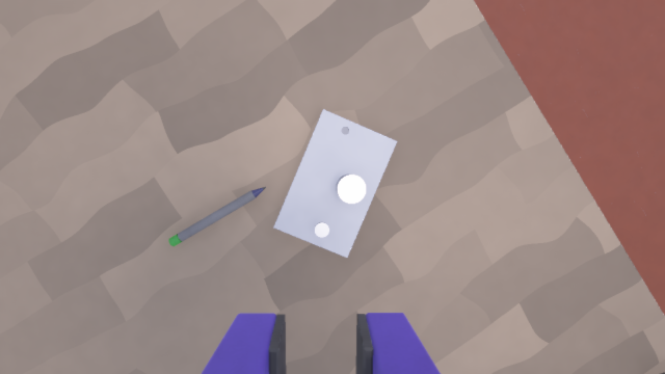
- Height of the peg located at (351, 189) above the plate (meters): 0.03
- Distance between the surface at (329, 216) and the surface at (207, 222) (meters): 0.13
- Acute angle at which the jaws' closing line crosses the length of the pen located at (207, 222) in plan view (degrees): 31
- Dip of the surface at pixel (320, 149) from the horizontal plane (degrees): 0
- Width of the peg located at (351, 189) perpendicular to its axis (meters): 0.03
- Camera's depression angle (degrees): 85
